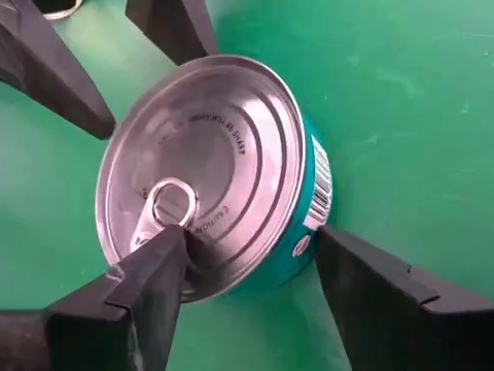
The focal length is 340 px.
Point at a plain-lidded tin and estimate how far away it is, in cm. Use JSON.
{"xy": [213, 132], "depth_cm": 11.2}
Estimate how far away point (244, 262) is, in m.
0.093
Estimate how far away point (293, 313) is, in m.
0.104
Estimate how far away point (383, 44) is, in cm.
12.5
